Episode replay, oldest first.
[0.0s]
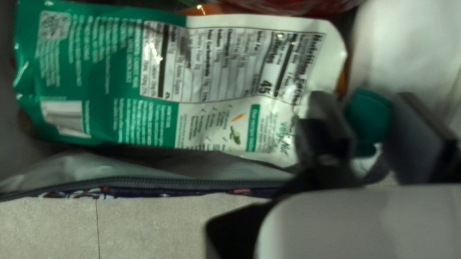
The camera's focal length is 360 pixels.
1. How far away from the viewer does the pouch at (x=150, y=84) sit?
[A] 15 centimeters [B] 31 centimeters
A
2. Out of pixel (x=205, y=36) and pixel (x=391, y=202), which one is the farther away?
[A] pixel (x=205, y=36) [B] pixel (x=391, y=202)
A
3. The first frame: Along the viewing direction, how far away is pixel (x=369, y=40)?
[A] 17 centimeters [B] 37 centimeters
A
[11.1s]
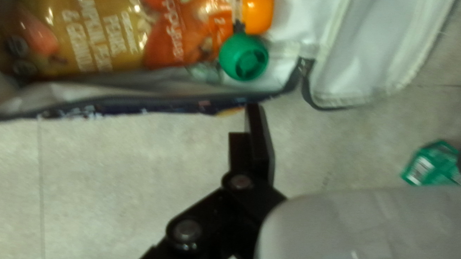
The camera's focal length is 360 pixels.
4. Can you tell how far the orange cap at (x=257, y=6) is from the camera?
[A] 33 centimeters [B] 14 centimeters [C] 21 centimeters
C
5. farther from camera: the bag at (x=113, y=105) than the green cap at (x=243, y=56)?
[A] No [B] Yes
A
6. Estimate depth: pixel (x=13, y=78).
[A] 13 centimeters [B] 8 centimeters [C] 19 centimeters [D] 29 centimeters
C
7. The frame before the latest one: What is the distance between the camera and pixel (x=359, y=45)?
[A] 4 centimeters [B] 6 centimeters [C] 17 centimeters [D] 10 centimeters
C
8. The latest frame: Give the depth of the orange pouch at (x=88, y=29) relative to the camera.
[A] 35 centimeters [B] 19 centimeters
B
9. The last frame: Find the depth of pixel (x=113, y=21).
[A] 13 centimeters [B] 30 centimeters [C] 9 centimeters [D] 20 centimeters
D
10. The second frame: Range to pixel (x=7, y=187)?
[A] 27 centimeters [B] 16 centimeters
A
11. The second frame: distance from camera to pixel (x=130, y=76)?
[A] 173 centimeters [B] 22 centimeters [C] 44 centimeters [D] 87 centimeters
B
